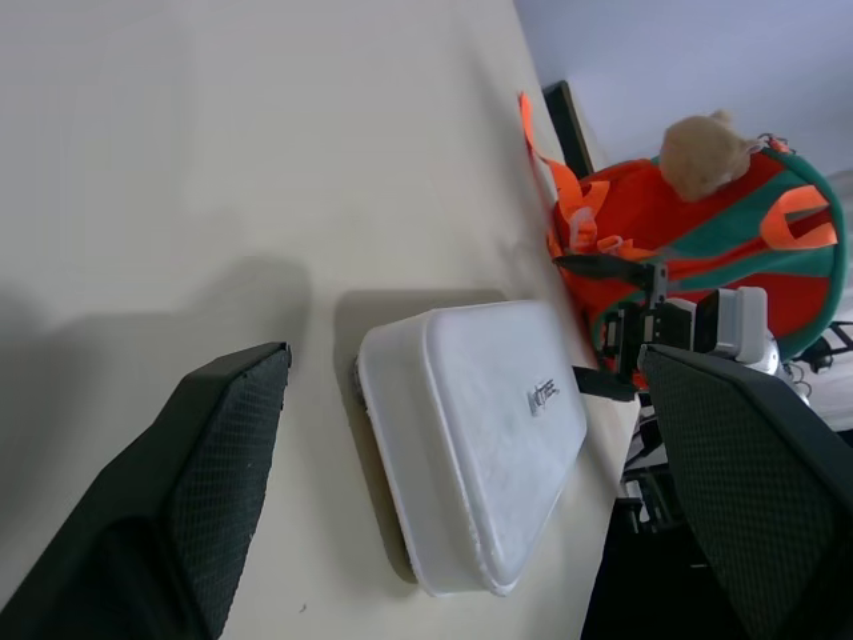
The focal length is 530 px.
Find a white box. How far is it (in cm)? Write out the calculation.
Position in the image: (472, 399)
Opposite edges: (447, 309), (521, 570)
Size in pixels = √((521 − 447)² + (570 − 309)²) = 271 px
True size ≈ 7.8 cm
Distance = focal length × true size / size in pixels = 530 × 7.8 / 271 = 15.3 cm
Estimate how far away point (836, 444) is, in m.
0.06
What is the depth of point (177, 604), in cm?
6.2
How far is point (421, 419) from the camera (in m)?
0.14
